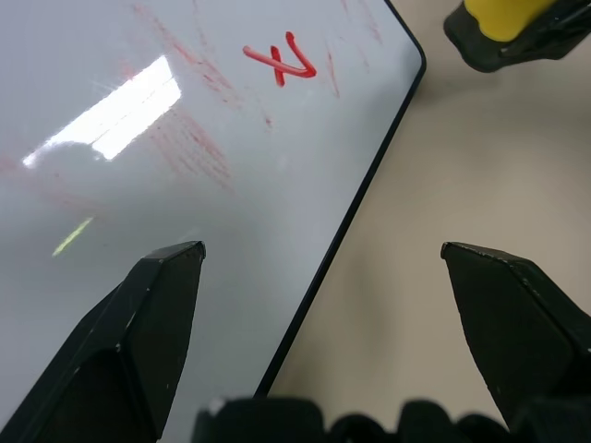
Measured from the camera, the spot at (501, 294) is 7.7cm away.
Of the spot at (242, 163) and the spot at (164, 377), the camera is closer to the spot at (164, 377).
The camera sees the spot at (527, 283) at a depth of 7.1cm.
The spot at (88, 316) lies at roughly 6.5cm from the camera.
Judging by eye, the spot at (123, 388) is 6.1cm from the camera.
In the real scene, the spot at (164, 377) and the spot at (242, 163) are separated by 10.8cm, point to point.
The distance from the camera to the spot at (275, 44) comes out to 18.0cm.
Between the spot at (275, 44) and the spot at (88, 316), the distance is 15.8cm.
